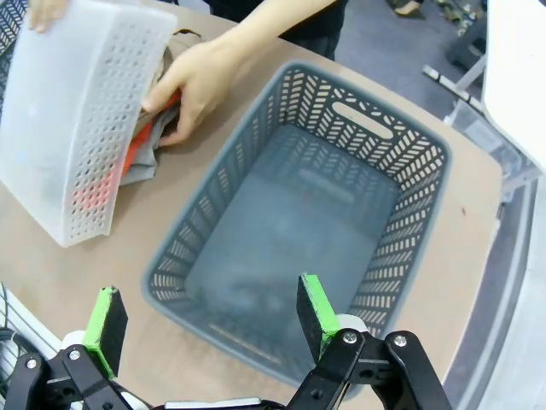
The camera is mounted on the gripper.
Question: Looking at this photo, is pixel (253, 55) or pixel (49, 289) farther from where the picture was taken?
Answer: pixel (253, 55)

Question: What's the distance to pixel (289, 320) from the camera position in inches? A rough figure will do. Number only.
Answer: 15

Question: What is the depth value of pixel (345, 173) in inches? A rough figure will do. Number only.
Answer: 17

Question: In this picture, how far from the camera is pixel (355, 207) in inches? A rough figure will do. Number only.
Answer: 16

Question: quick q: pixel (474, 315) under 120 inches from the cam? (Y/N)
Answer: Y

